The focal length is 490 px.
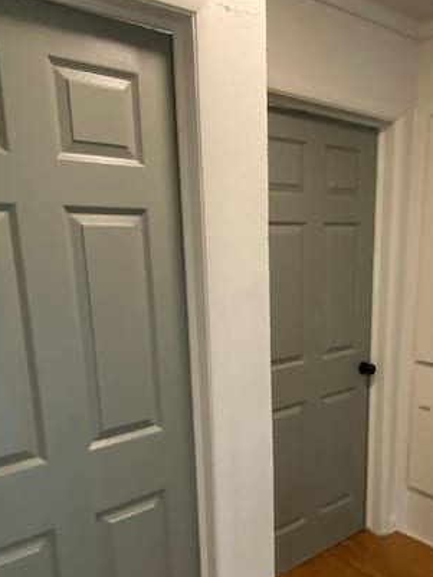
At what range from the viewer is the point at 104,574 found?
122 centimetres

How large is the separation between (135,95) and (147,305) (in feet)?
1.66

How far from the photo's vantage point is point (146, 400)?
130 centimetres

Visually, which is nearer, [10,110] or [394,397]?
[10,110]

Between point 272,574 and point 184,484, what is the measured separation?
44cm

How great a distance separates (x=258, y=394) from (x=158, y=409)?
0.29 m

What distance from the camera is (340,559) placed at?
7.01ft

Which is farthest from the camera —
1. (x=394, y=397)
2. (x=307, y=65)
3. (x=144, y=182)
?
(x=394, y=397)

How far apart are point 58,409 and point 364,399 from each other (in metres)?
1.62

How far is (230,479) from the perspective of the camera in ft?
4.38

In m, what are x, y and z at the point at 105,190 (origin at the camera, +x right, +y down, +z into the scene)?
(-0.26, -0.21, 1.23)

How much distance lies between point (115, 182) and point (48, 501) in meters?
0.79

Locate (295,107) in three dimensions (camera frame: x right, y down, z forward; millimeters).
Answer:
(303, -648, 1962)

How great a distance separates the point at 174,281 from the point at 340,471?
145cm

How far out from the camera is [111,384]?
1.24 metres

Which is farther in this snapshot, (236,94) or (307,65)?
(307,65)

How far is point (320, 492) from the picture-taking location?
84.8 inches

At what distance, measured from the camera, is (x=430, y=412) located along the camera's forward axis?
2.24m

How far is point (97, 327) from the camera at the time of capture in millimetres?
1220

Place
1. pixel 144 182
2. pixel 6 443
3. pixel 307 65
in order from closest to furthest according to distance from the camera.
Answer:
pixel 6 443
pixel 144 182
pixel 307 65

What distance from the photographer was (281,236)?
1961 millimetres

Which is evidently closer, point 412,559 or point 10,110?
point 10,110

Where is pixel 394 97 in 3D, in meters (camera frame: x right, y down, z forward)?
(0.77, -0.78, 2.22)
